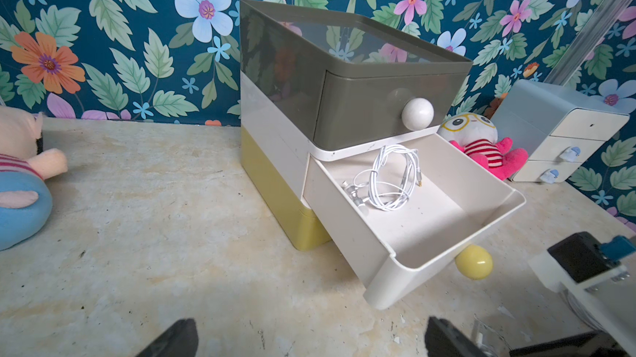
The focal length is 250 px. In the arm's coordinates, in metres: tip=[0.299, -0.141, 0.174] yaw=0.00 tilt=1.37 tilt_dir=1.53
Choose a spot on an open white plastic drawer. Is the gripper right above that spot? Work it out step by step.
Open white plastic drawer: at (433, 217)
Spot straight below the gripper: below the picture
Gap right in the picture ≈ 0.146 m
Gap up in the picture ≈ 0.153 m
Picture right, in the arm's axes = (cos(yaw), sin(yaw)) = (cos(0.00), sin(0.00)) = (1.000, 0.000)
Picture up, in the arm's axes = (-sin(yaw), cos(yaw)) = (0.000, 1.000)
Move = gap right · picture right + gap up · picture up = 0.146 · (1.000, 0.000) + 0.153 · (0.000, 1.000) = (0.146, 0.153) m
Goal = tip + move = (0.299, -0.141) + (0.146, 0.153) = (0.445, 0.012) m
Length of the move = √(0.146² + 0.153²) = 0.211 m
Lined up (within 0.02 m)? 0.211 ≥ 0.02, so no
